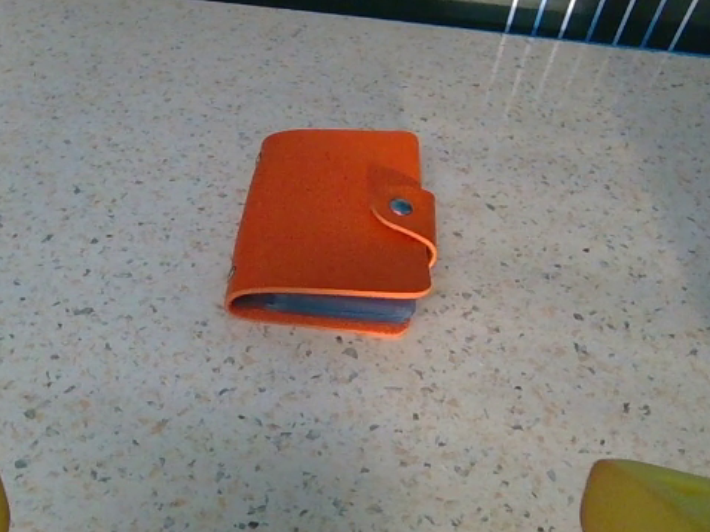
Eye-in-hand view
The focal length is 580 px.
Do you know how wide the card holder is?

approximately 3.1 inches

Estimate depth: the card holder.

approximately 9.2 inches

